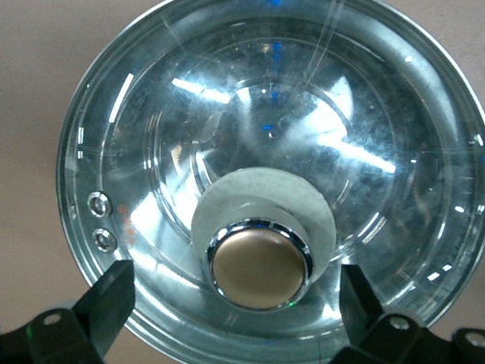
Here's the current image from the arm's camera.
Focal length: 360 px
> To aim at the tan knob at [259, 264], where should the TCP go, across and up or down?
10 millimetres right and 22 millimetres up.
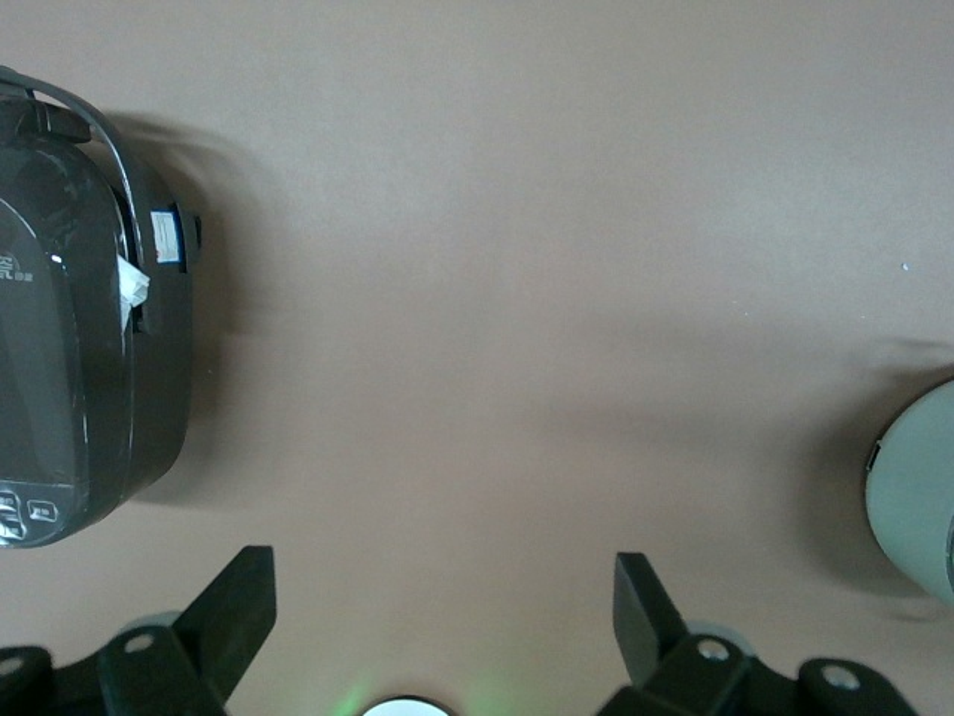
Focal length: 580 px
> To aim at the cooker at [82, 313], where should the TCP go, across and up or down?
294 millimetres left and 76 millimetres up.
